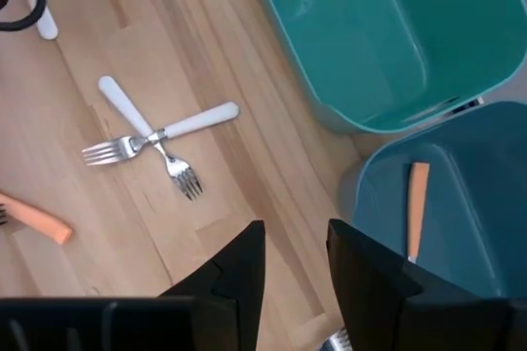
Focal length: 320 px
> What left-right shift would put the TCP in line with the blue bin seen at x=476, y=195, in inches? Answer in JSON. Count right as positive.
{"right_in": 9.1}
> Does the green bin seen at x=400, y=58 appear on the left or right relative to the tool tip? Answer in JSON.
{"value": "right"}
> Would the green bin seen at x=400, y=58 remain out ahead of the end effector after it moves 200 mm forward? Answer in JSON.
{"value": true}
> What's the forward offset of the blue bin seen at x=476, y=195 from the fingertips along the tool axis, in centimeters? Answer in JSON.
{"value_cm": 24.1}
